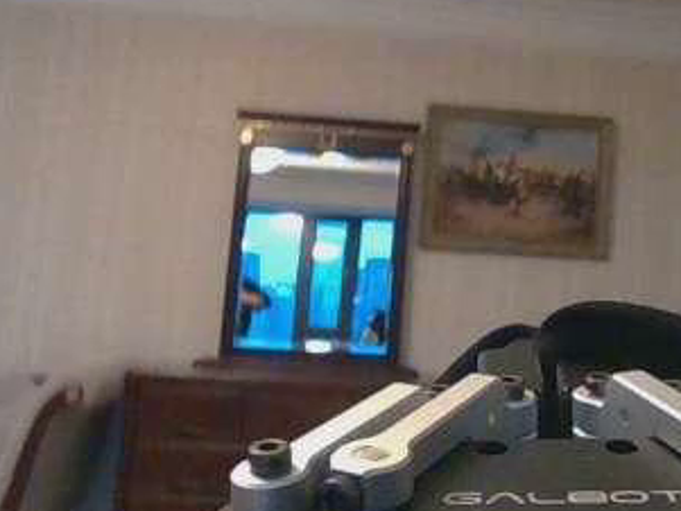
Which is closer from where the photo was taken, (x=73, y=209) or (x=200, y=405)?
(x=200, y=405)

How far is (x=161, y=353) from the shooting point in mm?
3575

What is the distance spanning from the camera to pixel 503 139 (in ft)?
11.698

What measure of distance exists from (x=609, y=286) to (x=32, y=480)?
2134mm

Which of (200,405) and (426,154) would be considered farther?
(426,154)

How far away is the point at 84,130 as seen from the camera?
361.5 cm

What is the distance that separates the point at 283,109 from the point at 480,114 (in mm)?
788

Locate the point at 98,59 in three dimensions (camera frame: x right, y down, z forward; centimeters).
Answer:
(-93.8, -77.2, 362.1)

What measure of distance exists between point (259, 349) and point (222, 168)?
0.714 m

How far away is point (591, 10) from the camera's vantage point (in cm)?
357.1

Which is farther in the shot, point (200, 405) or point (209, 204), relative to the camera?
point (209, 204)

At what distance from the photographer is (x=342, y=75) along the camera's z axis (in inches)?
141.54

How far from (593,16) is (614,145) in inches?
21.90

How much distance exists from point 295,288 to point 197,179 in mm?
569

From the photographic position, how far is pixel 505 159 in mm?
3562

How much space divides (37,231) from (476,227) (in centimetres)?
167.2

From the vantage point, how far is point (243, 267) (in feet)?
11.651

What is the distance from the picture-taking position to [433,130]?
3574 mm

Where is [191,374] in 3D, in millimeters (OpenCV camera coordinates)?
(-480, 383, 3121)

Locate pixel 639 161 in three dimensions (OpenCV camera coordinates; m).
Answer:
(1.228, -0.382, 3.550)

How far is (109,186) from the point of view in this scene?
3605 mm
